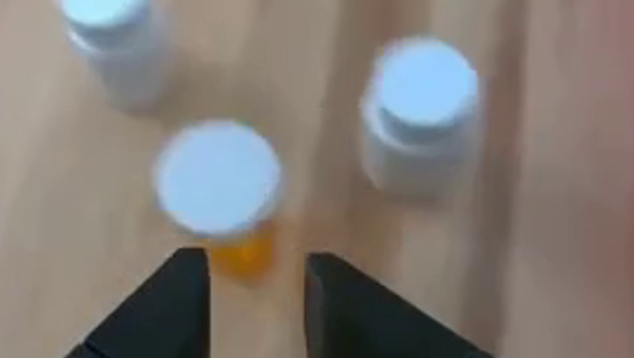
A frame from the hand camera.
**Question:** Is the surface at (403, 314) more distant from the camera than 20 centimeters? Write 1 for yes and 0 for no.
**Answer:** 0

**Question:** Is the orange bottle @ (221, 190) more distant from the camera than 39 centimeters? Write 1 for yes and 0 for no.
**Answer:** 0

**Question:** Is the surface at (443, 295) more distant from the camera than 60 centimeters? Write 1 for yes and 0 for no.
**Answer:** 0

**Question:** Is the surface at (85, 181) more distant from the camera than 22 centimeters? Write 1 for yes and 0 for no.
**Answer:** 1

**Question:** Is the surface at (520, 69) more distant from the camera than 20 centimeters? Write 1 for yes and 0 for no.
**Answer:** 1

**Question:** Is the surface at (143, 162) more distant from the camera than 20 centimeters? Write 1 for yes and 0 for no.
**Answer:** 1

